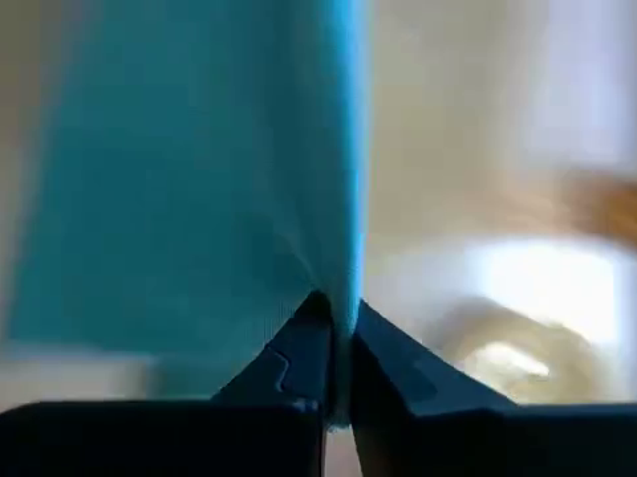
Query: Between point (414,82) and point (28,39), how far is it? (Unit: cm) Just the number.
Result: 22.8
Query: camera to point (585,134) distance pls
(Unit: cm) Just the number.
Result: 40.0
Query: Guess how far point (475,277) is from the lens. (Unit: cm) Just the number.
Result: 33.4
